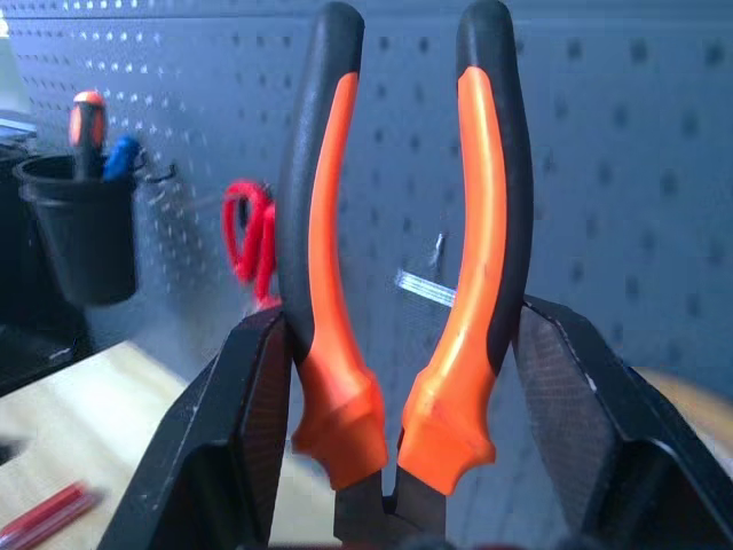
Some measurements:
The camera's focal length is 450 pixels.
Q: Guess how far the point at (640, 395) is from the lens. Answer in a sentence.
A: The estimated depth of the point at (640, 395) from the camera is 0.066 metres.
Q: Figure out the depth difference between the point at (60, 485) and the closer point at (631, 220)
Answer in a sentence.
A: The camera's distance to the point at (60, 485) is greater than its distance to the point at (631, 220) by 0.224 metres.
Q: I'd like the distance from the camera to the point at (332, 347). Answer in a sentence.
A: Looking through the camera, the point at (332, 347) is about 0.089 metres away.
